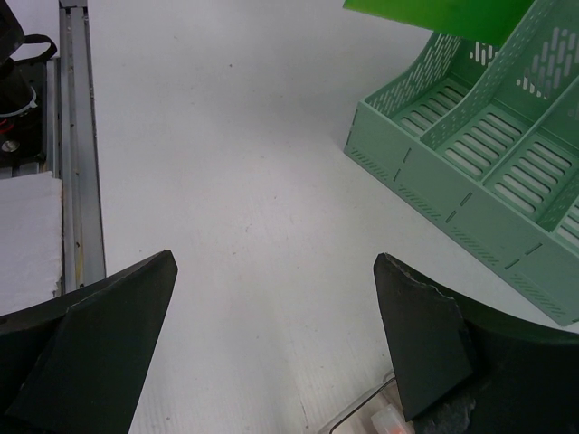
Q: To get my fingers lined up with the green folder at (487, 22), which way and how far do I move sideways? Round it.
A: Right 23 cm
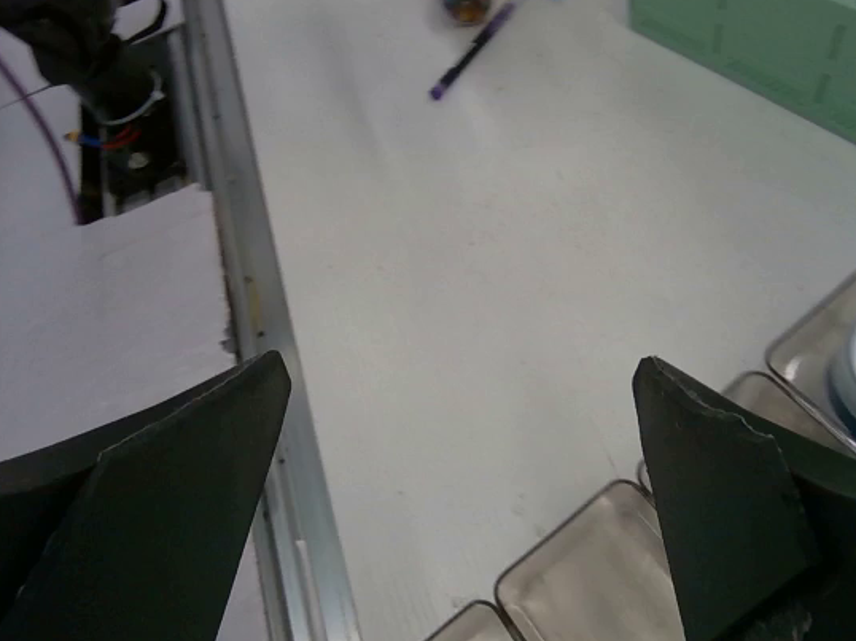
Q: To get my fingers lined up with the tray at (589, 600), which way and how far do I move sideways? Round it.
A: Right 6 cm
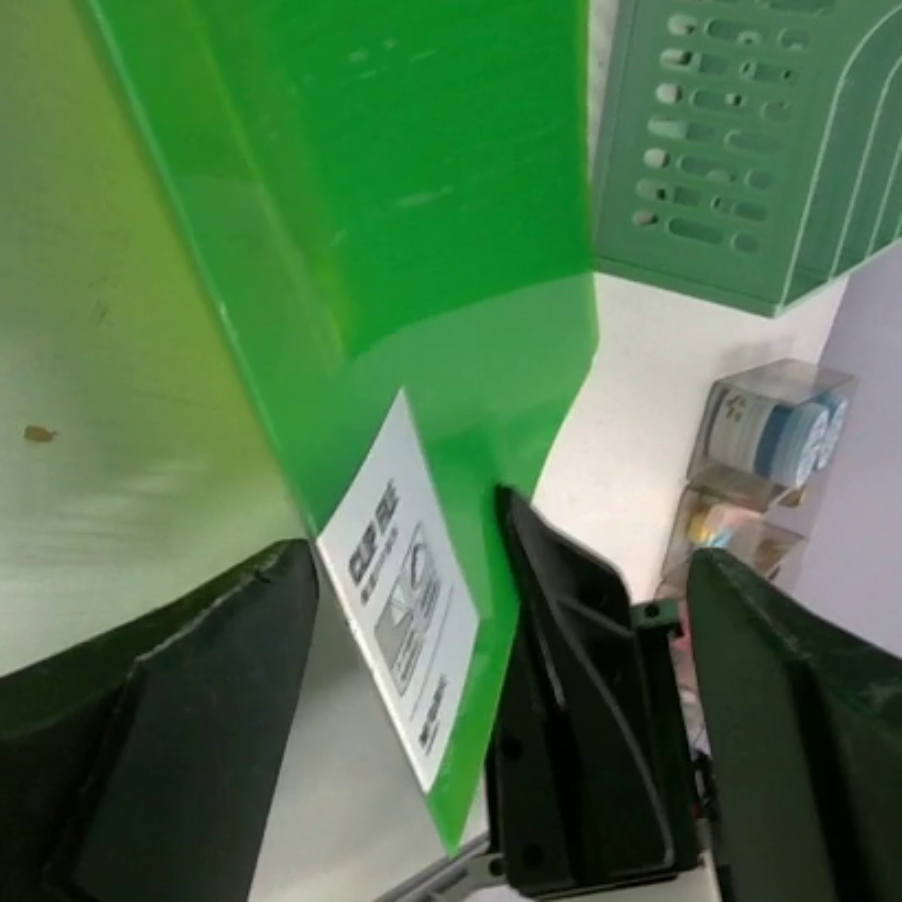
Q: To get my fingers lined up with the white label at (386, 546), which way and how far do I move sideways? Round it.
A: Left 2 cm
